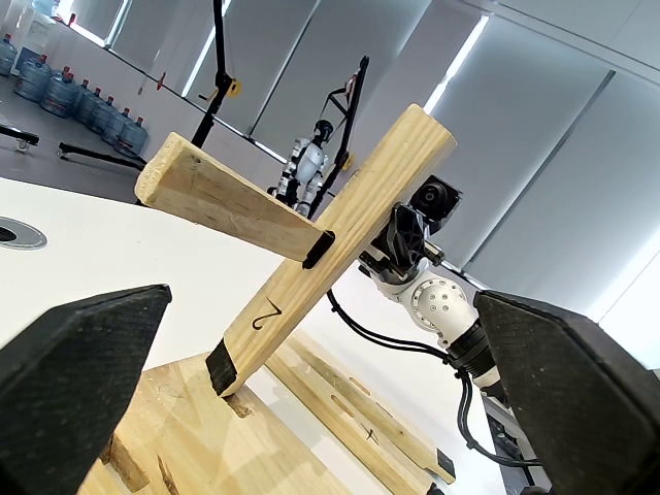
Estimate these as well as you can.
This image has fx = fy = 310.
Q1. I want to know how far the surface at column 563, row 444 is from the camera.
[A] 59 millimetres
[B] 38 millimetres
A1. A

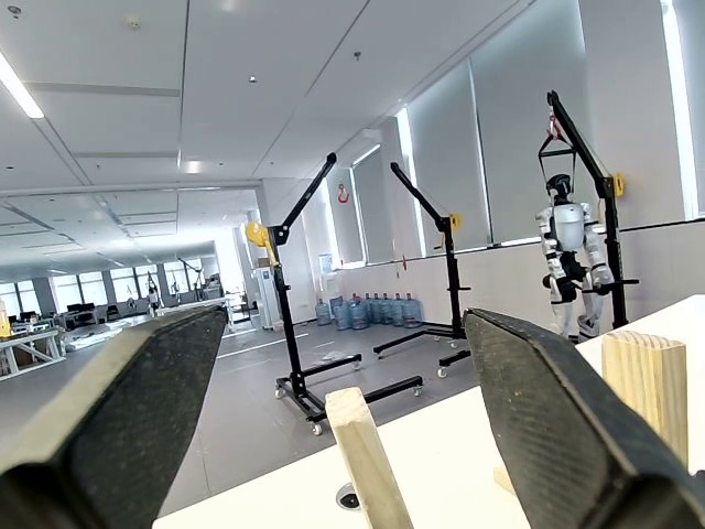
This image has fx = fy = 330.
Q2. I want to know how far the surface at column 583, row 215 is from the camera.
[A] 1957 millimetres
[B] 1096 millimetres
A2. A

